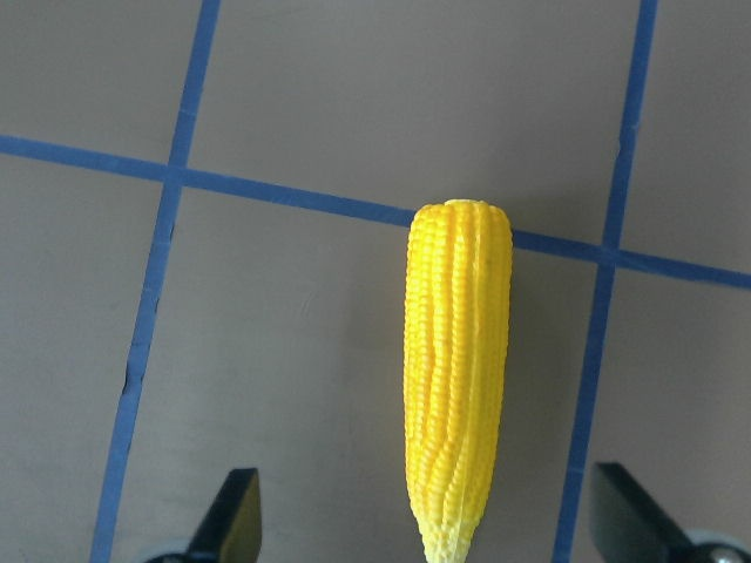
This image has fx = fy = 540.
If the end effector should aim straight at the corn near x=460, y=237, what in-plane move is needed? [centimeters] Round it. Answer: 3 centimeters right; 7 centimeters up
How far to go forward till I'm level with the corn? [centimeters] Round it. Answer: 10 centimeters
